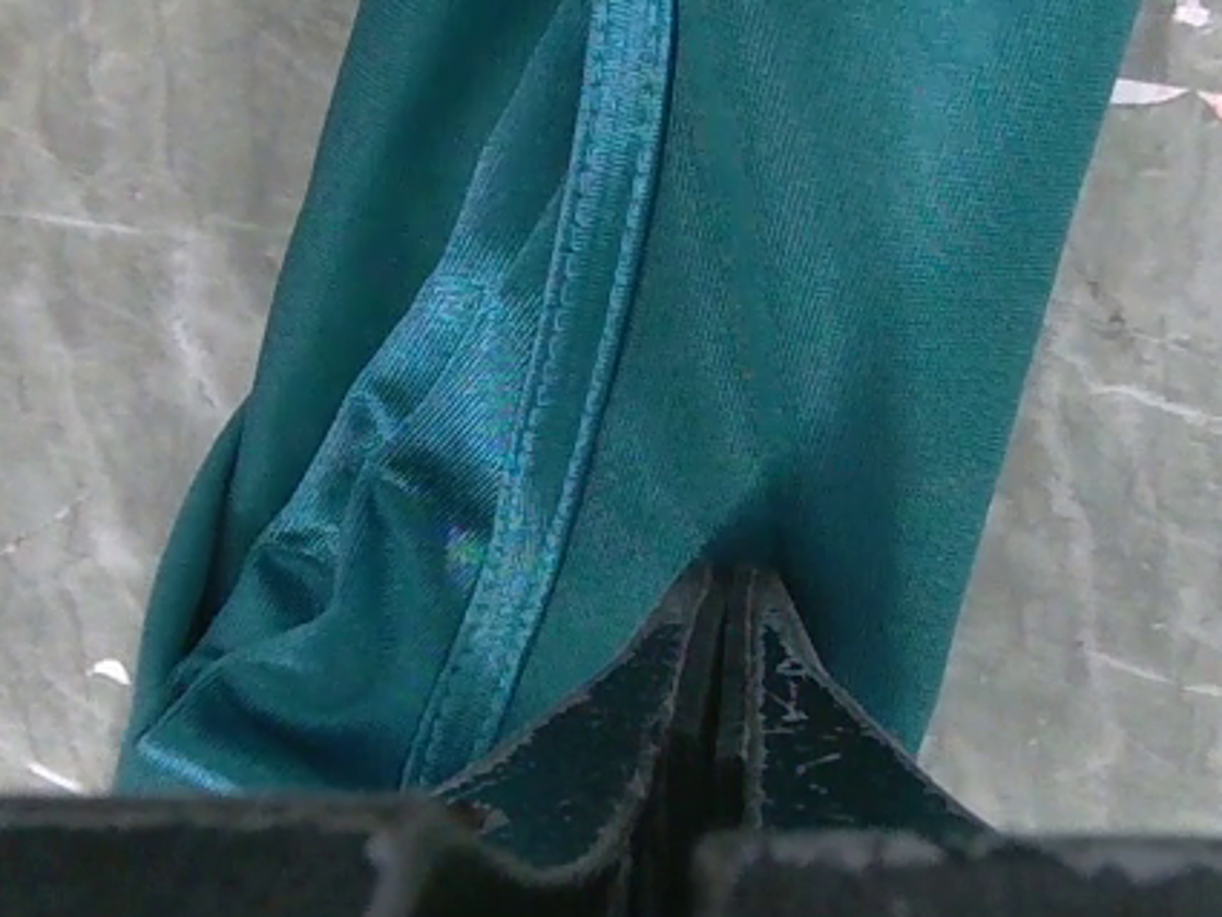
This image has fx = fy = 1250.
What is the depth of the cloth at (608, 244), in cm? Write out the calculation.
Real size ≈ 8.5 cm
Endpoints: (318, 156), (1025, 372)
Apparent size = √((1025 - 318)² + (372 - 156)²) = 739 px
Depth = focal length · real size / apparent size = 1250 · 8.5 / 739 = 14.4 cm
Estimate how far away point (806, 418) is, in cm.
14.0
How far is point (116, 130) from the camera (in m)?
0.15
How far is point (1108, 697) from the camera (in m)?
0.15
